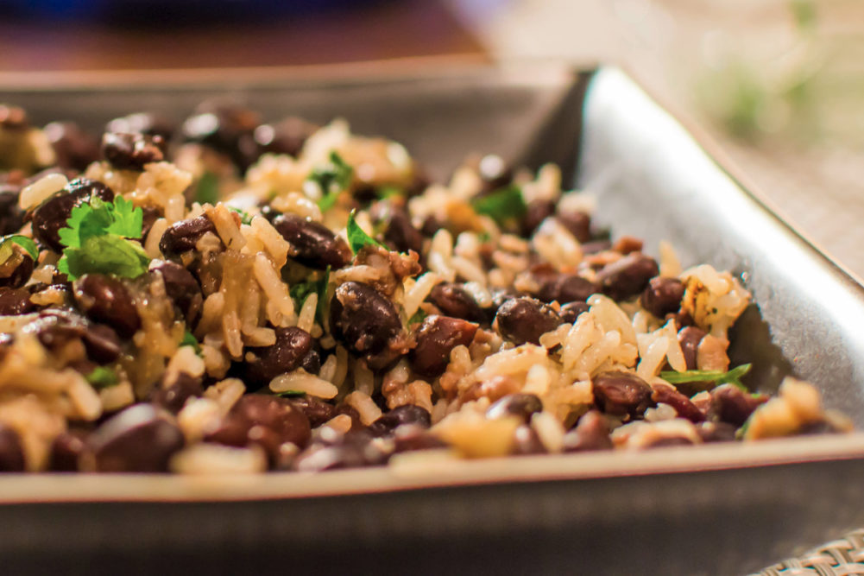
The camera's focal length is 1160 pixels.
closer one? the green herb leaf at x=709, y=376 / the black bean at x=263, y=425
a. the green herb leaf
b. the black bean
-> b. the black bean
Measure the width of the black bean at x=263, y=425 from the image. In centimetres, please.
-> 0.9 centimetres
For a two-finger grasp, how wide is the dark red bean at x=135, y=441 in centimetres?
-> 0.8 centimetres
